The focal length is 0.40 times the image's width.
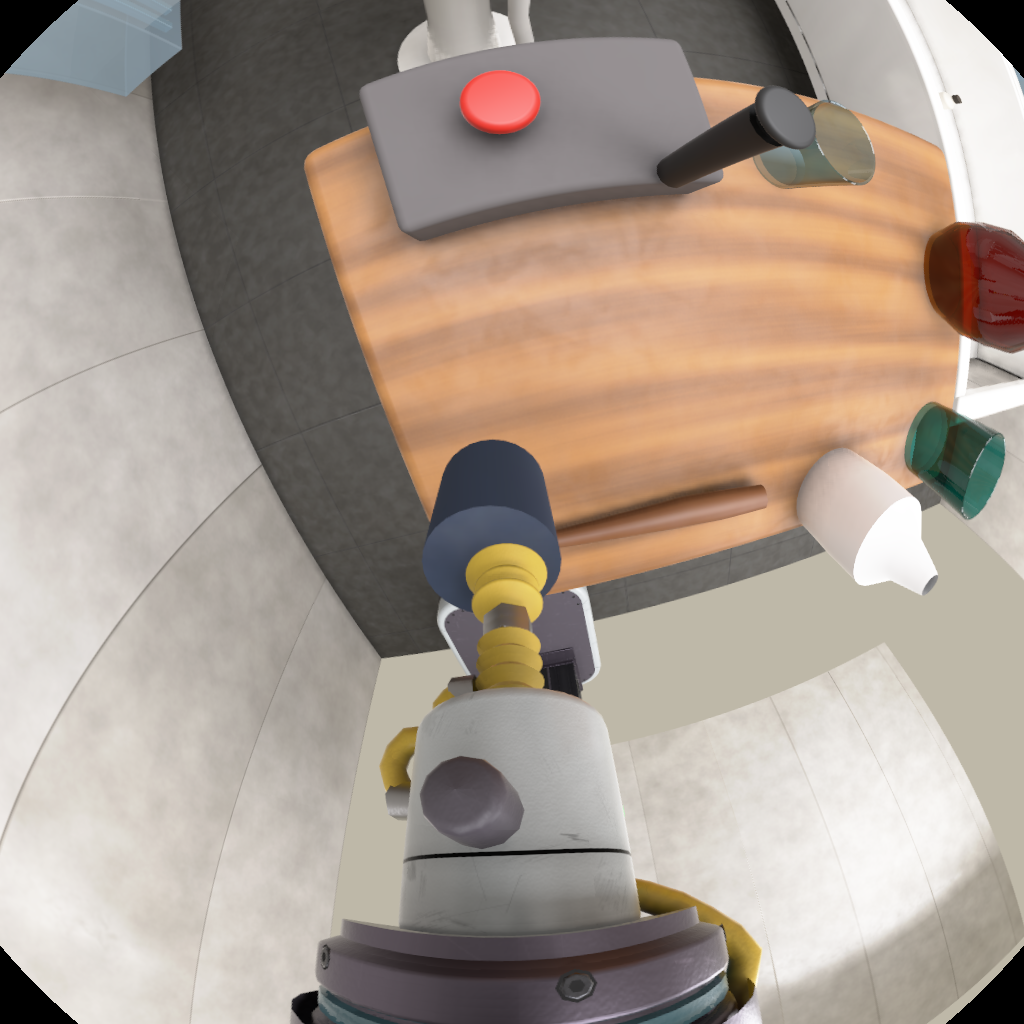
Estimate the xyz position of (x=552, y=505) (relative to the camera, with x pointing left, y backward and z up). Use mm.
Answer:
(-31, -305, 5)

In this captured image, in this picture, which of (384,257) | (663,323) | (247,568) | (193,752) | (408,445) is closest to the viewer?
(384,257)

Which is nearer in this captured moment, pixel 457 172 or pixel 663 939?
pixel 663 939

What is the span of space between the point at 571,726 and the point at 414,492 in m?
1.238

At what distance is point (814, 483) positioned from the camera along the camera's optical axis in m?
0.285

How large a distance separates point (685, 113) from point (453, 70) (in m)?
0.122

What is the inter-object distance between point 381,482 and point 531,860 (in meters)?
1.269

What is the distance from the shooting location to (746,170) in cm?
17.2

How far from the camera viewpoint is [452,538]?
0.377 ft

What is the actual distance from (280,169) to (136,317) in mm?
560

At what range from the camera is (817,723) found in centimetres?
179.9

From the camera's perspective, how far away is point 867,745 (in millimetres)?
1504

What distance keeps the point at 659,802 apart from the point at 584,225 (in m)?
2.572

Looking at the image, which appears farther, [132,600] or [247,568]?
[247,568]

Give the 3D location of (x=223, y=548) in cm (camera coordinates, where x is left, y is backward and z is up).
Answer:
(80.5, -92.8, -10.2)

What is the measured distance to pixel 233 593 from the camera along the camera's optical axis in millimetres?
927

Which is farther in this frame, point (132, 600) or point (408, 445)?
point (132, 600)

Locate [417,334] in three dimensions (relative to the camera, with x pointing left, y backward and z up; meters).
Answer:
(0.060, -0.236, 0.113)

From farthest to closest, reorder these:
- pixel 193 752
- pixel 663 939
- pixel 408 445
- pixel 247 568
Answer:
pixel 247 568, pixel 193 752, pixel 408 445, pixel 663 939

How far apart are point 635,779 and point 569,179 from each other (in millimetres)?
2632

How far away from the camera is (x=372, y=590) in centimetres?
146.6

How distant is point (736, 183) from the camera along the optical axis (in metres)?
0.178

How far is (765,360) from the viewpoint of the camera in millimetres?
246
